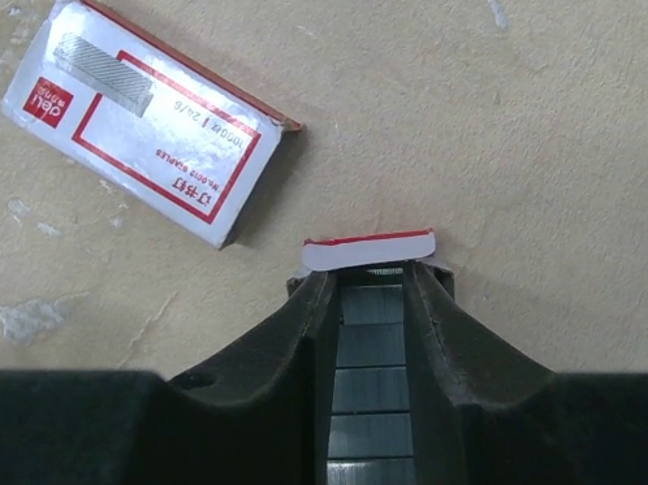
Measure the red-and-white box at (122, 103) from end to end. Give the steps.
Physical span: about 6.7 cm
Edges: (30, 47), (254, 183)
Apparent span = sqrt((254 - 30)^2 + (183 - 47)^2) = 262 px
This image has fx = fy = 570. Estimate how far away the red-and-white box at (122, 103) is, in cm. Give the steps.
Distance = focal length * physical span / apparent span = 570 * 6.7 / 262 = 14.6 cm
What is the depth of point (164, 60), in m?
0.143
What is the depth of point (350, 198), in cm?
15.9
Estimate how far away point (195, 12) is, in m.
0.157
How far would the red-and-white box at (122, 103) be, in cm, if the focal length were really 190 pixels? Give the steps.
Distance = focal length * physical span / apparent span = 190 * 6.7 / 262 = 4.9 cm
